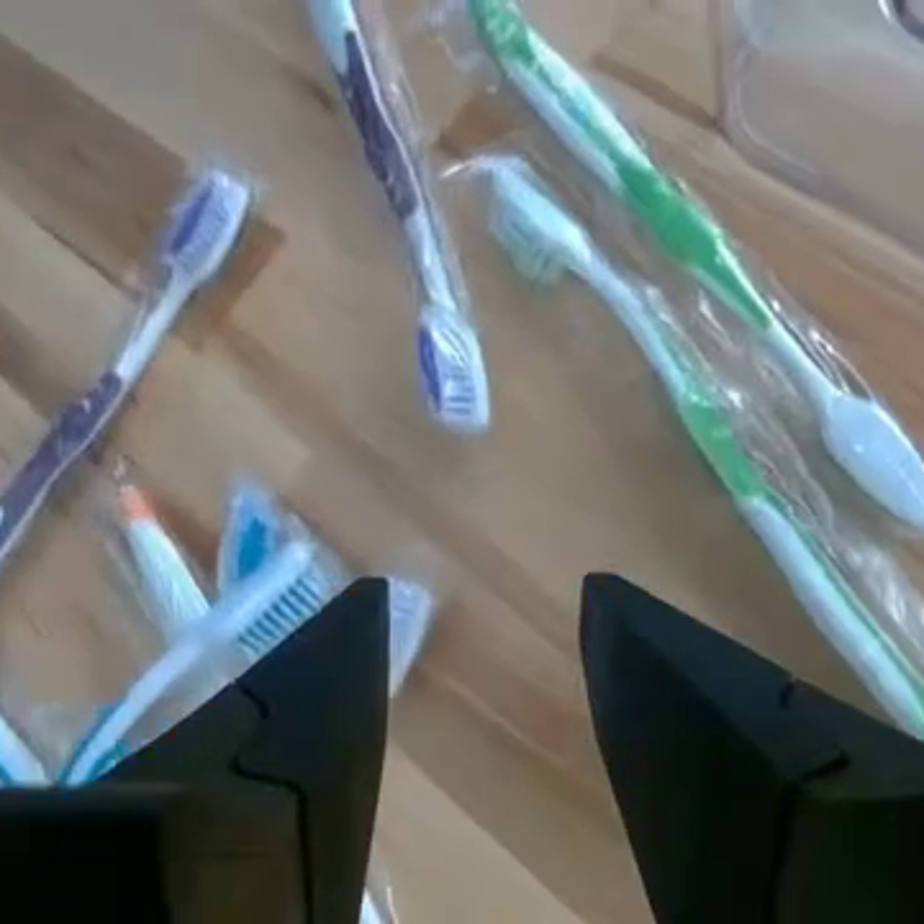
- Relative to my gripper, is the blue-and-white toothbrush located at <206, 222> on the left or the right?
- left
- Relative to my gripper, is the green toothbrush located at <868, 445> on the left or the right?
- right
- Vertically, in the tool's frame, how far is it from the tool tip's line to the blue-and-white toothbrush located at <206, 222> in centimetres?
- up by 3.5 centimeters
- How far forward until the jaws are level with the green toothbrush located at <868, 445> in centimetres?
- about 7.1 centimeters
- Find the depth of the blue-and-white toothbrush located at <206, 222>. Measure in centimetres.
- about 24.7 centimeters
